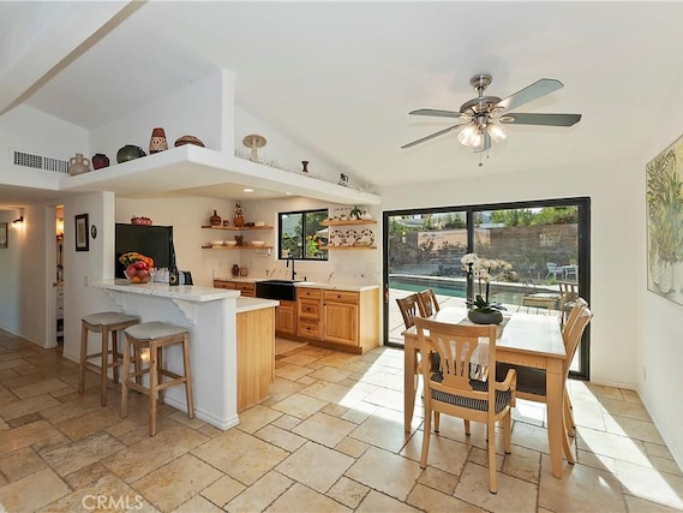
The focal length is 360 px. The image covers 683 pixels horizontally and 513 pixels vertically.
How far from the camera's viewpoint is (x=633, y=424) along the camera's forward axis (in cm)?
303

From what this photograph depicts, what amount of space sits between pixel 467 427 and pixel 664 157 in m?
2.49

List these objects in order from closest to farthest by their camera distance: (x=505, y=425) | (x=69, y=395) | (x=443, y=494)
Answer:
(x=443, y=494), (x=505, y=425), (x=69, y=395)

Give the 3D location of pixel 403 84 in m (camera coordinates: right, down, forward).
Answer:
(0.48, -1.34, 2.82)

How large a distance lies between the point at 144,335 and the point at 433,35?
3.01m

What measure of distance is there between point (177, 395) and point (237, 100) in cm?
278

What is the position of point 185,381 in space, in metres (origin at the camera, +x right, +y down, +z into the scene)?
(-1.29, 1.03, 2.91)

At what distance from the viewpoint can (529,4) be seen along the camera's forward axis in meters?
2.00

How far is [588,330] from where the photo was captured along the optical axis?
3.98m

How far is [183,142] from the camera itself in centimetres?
267

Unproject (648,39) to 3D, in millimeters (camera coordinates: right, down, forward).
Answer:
(1814, -1285, 2202)

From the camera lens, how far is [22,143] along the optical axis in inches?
141

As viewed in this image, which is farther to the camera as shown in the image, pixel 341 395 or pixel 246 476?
pixel 341 395

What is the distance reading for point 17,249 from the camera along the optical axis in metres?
5.57

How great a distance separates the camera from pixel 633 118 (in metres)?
3.05

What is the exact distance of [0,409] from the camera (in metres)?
3.07

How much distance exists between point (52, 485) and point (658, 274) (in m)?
4.47

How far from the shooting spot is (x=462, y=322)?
321 cm

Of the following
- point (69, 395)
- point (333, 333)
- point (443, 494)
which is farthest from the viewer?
point (333, 333)

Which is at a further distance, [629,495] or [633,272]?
[633,272]

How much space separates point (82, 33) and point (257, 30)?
1.02 m

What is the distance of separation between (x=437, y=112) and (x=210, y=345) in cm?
245

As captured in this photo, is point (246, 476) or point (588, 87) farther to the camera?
point (588, 87)
